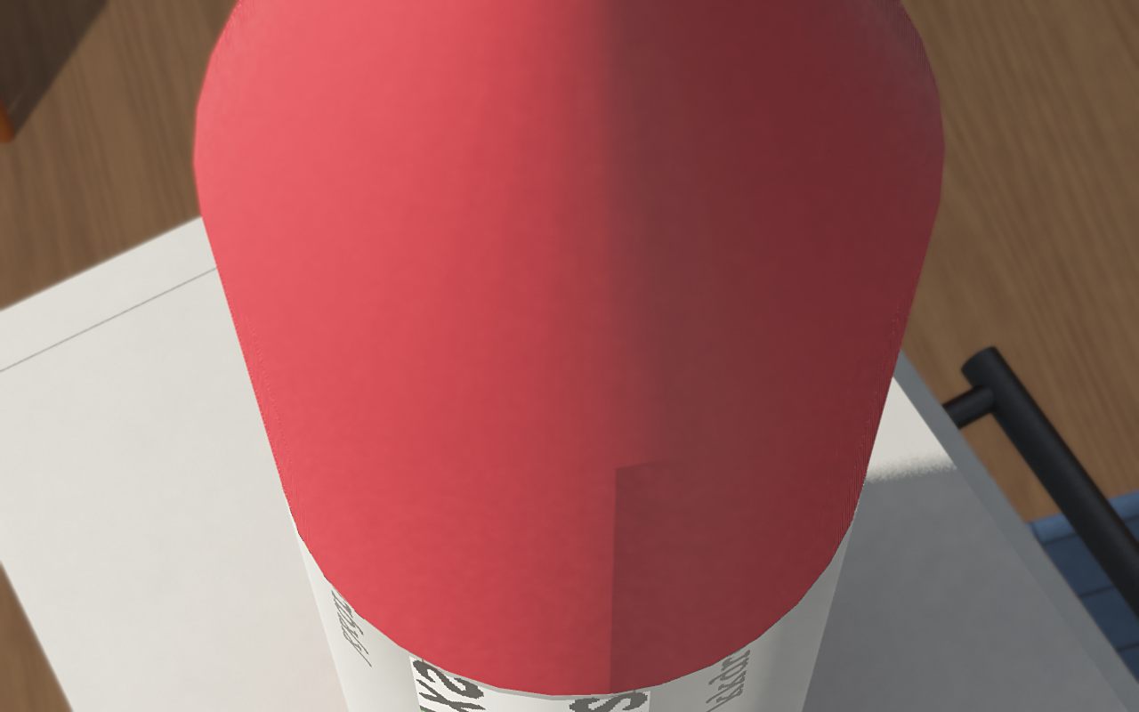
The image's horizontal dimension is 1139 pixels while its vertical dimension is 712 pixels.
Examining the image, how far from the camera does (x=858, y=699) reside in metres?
0.48

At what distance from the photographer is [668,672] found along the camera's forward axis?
313 mm

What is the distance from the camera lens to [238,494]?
498mm

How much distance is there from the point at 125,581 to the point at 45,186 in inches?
61.46

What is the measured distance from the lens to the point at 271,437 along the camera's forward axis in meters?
0.30

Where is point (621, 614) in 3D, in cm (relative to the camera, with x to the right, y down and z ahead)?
(0.7, 3.3, 28.8)

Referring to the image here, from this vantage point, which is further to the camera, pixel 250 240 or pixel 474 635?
pixel 474 635

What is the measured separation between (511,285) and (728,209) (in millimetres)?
24

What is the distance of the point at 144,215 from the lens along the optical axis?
6.495ft

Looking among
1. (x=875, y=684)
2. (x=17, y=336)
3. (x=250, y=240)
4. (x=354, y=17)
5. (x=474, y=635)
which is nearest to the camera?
(x=354, y=17)

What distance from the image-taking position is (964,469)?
1.696ft

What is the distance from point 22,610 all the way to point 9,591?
2.1 cm

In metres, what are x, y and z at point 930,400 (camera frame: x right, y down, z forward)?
(0.084, 0.010, 0.525)

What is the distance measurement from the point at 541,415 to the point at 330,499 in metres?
0.05

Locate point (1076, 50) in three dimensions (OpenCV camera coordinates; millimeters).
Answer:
(459, -277, 2052)

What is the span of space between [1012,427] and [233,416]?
0.632 feet

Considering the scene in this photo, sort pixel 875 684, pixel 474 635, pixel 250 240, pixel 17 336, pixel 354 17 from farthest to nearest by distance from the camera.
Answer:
1. pixel 17 336
2. pixel 875 684
3. pixel 474 635
4. pixel 250 240
5. pixel 354 17

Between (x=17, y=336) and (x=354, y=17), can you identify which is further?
(x=17, y=336)

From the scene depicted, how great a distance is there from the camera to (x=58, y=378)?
511 mm

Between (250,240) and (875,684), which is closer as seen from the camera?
(250,240)

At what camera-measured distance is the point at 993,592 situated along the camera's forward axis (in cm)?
48.7

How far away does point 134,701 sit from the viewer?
1.565 ft

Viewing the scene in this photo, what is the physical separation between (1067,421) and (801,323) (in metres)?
1.69
